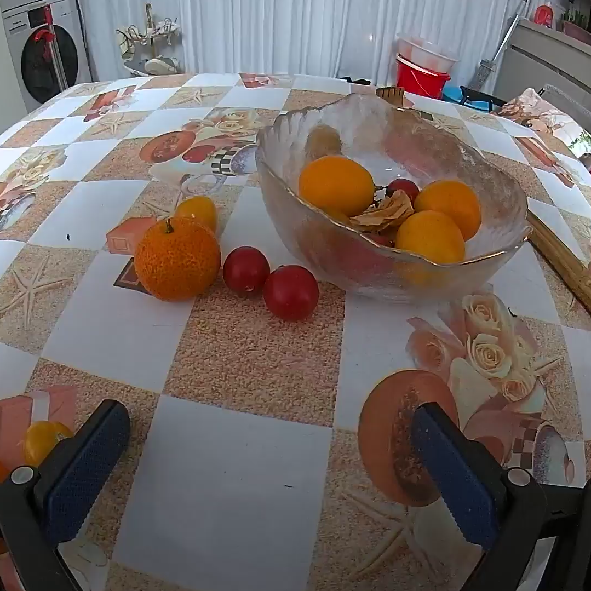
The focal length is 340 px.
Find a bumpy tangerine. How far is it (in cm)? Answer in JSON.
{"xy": [178, 259], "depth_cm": 12.4}
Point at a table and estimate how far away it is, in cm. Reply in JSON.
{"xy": [244, 486], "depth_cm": 9.9}
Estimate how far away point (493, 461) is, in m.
0.067
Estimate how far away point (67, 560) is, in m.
0.077
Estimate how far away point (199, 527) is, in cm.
9.0
